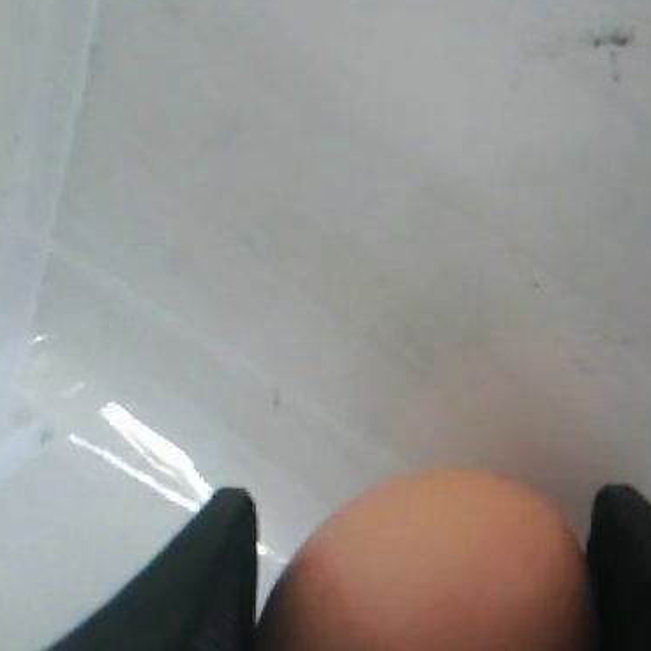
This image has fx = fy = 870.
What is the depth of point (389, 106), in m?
0.117
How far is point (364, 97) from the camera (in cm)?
11.8
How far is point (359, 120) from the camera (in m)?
0.119
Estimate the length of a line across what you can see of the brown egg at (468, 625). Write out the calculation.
Real size ≈ 3.8 cm
Edge pixels: (260, 625), (591, 625)
Size in the image = 591 - 260 = 331 px
